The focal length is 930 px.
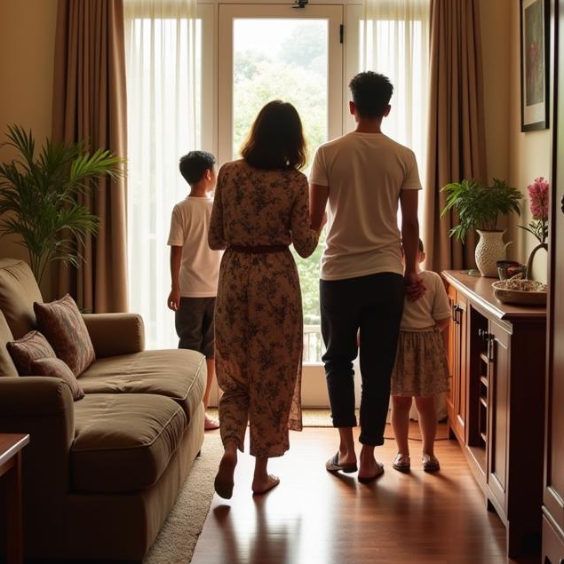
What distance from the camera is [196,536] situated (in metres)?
3.39

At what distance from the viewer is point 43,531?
9.99 feet

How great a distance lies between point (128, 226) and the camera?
5.19 metres

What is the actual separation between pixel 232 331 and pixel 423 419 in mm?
1098

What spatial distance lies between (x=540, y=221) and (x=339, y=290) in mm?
1132

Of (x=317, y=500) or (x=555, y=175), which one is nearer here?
(x=555, y=175)

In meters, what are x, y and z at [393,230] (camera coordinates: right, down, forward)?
(0.46, -0.21, 3.80)

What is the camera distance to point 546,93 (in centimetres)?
425

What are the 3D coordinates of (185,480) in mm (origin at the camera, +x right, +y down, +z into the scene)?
(-412, 846, 3972)

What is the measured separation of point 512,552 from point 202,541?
1.09 meters

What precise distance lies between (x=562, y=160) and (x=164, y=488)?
70.4 inches

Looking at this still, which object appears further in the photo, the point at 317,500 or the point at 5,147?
the point at 5,147

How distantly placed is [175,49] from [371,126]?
1746 millimetres

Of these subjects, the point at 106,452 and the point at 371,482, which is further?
the point at 371,482

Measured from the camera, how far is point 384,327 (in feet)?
12.5

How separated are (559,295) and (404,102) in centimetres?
264

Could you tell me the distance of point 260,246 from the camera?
358cm

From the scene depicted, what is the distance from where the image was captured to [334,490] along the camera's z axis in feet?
13.0

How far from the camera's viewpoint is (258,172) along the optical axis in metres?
3.55

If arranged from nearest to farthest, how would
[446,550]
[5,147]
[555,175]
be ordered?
1. [555,175]
2. [446,550]
3. [5,147]

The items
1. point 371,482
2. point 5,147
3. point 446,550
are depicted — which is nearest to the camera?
point 446,550

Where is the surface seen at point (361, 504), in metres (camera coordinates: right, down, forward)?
(0.32, 0.90, 3.77)

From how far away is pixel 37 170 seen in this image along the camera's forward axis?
184 inches
